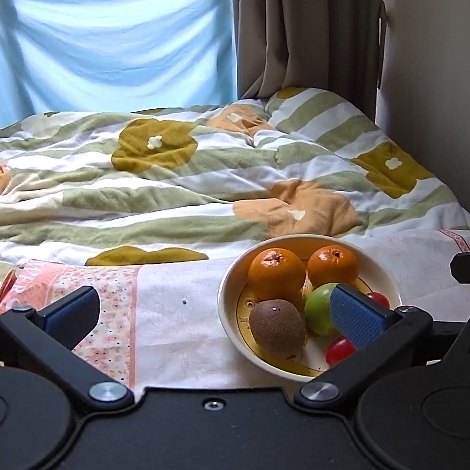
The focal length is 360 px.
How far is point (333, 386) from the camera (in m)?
0.063
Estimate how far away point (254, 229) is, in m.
0.756
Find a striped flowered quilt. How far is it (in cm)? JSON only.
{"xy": [202, 182], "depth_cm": 90.6}
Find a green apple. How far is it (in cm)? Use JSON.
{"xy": [319, 323], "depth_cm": 32.8}
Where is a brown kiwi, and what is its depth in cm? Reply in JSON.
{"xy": [277, 326], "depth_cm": 31.1}
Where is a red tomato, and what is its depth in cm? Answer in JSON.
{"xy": [335, 349], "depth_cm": 30.6}
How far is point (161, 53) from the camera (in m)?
1.435
